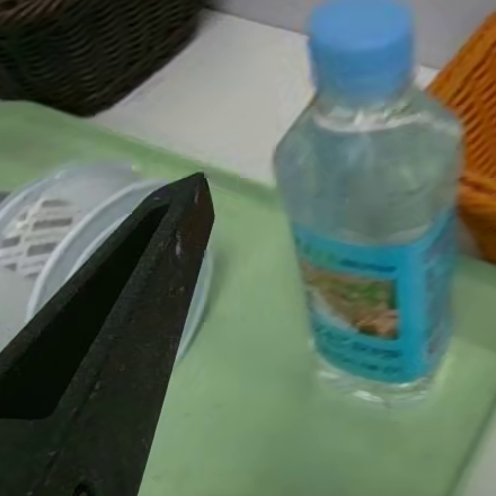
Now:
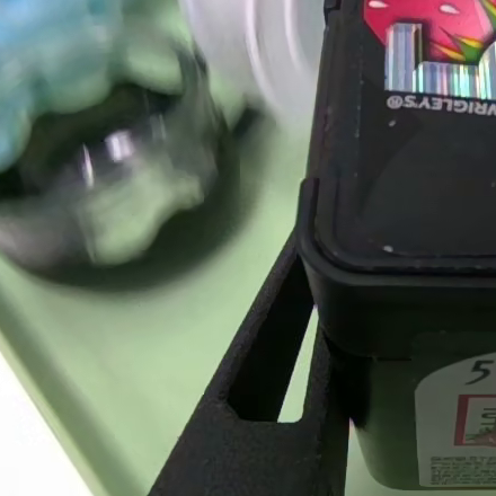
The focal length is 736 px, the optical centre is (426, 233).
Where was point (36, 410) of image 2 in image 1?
out of view
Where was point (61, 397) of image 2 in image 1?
out of view
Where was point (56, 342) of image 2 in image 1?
out of view
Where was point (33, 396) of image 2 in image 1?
out of view
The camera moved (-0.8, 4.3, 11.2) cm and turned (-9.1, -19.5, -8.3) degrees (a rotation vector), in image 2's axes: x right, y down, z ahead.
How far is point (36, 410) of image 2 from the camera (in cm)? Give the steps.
In image 1: out of view, so can't triangulate
Depth: about 21.0 cm
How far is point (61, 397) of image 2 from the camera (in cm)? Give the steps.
In image 1: out of view, so can't triangulate
Depth: about 20.9 cm
